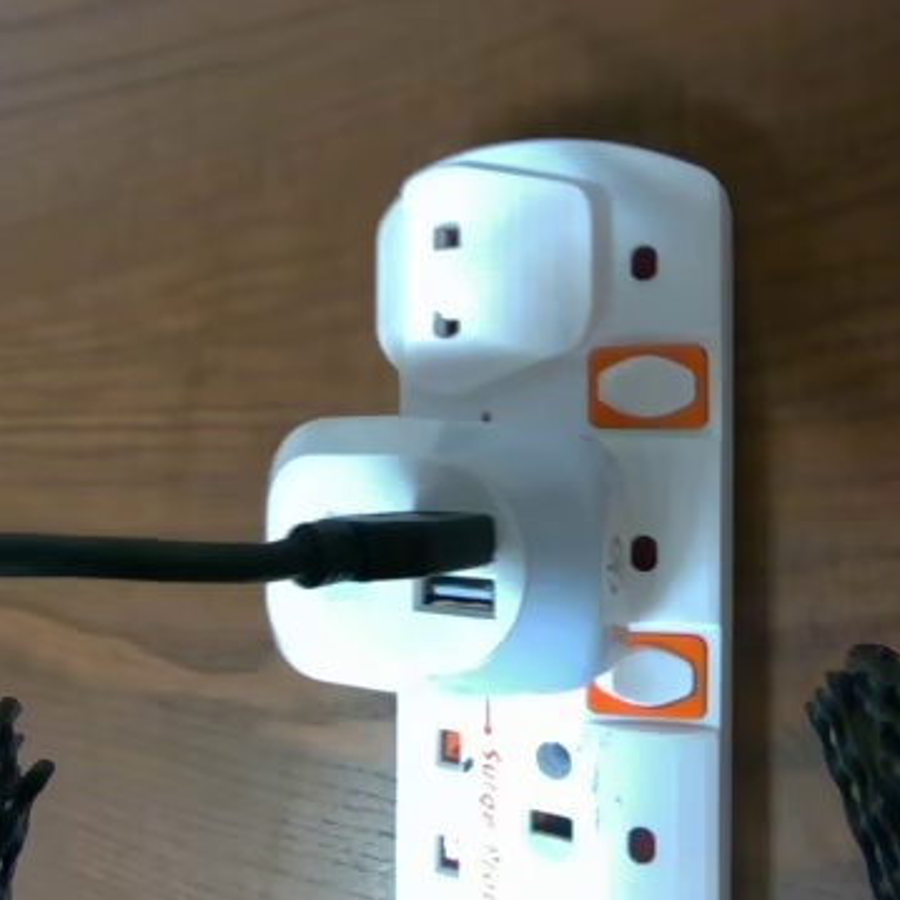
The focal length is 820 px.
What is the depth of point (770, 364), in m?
0.17
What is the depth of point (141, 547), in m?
0.09
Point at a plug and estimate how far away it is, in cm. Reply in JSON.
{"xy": [485, 239], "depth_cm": 16.7}
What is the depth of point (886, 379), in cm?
15.7
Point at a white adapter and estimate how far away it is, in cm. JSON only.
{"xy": [545, 653], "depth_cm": 13.2}
